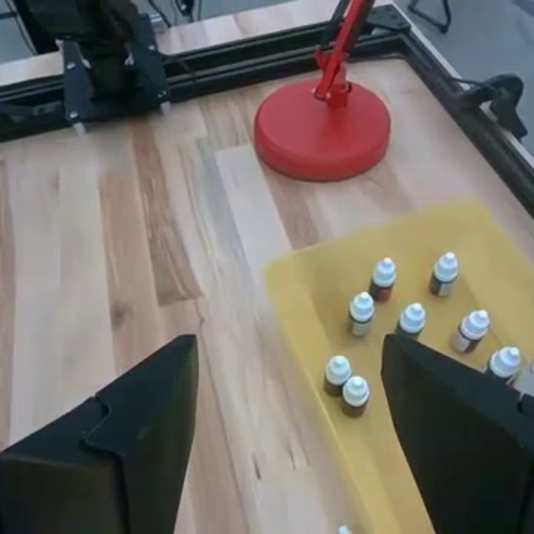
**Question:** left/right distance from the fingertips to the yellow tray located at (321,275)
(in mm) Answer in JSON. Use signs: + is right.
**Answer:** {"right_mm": 57}

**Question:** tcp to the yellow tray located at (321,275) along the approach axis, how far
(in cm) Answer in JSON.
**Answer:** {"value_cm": 30.9}

